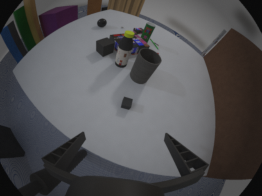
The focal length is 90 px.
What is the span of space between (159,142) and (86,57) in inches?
17.34

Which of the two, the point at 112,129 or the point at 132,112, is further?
the point at 132,112

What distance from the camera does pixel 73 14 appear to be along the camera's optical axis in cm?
81.6

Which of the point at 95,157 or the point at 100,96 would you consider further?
the point at 95,157

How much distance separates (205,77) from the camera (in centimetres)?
56.7

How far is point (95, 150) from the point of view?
0.21m

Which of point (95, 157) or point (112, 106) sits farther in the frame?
point (95, 157)

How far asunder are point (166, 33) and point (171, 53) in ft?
1.36

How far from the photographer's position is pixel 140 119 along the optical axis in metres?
0.29

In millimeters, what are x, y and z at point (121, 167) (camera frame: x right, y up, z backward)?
(-105, -754, -782)

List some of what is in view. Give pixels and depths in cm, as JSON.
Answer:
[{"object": "pen", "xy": [154, 44], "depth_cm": 49.8}, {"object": "ball", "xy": [101, 22], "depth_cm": 41.2}, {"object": "mug", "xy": [144, 66], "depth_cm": 25.9}, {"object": "can", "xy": [147, 31], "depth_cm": 39.4}, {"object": "box", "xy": [136, 41], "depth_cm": 38.4}, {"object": "block", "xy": [126, 103], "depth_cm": 26.6}]

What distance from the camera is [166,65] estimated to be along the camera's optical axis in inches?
17.49

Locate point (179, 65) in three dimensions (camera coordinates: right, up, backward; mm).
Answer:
(298, 199, -483)

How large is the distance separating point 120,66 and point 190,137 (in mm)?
426

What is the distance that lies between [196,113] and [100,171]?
39.97 inches

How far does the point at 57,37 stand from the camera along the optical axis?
0.34m

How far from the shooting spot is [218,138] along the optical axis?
32.0 centimetres

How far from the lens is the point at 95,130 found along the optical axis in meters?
0.24
